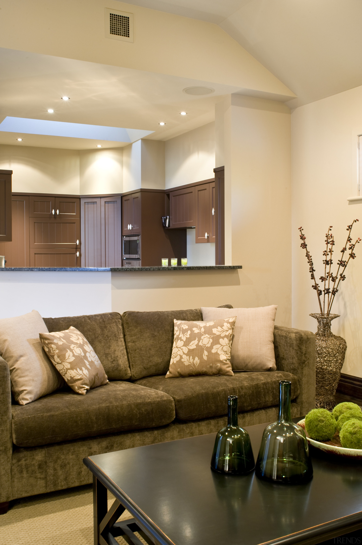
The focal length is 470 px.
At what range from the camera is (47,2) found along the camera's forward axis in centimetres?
354

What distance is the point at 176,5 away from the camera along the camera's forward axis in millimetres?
3893

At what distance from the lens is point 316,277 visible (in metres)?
4.59

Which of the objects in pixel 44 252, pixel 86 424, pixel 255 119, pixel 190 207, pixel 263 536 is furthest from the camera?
pixel 44 252

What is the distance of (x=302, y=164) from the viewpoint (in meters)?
4.71

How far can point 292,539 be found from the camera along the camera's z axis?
1216 millimetres

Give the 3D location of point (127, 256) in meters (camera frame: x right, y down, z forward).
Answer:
(-0.80, -0.24, 7.07)

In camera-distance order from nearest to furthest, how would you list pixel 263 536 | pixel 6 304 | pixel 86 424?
pixel 263 536, pixel 86 424, pixel 6 304

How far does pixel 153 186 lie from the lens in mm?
6773

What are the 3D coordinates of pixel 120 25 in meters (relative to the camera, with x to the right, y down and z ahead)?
(-0.49, -1.99, 3.82)

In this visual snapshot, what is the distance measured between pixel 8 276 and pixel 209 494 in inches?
112

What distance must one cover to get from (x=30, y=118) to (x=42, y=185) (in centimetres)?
203

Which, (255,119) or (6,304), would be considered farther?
(255,119)

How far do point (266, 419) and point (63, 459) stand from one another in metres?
1.23

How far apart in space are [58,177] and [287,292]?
14.1ft

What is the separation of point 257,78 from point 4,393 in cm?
365

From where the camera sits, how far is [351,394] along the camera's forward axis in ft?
13.6

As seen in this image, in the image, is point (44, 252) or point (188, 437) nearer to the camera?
point (188, 437)

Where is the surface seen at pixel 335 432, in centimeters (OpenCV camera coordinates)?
(57, 59, 176)

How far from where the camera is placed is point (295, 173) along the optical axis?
189 inches

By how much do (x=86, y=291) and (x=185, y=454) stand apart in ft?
7.70

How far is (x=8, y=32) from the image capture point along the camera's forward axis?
3.45 metres
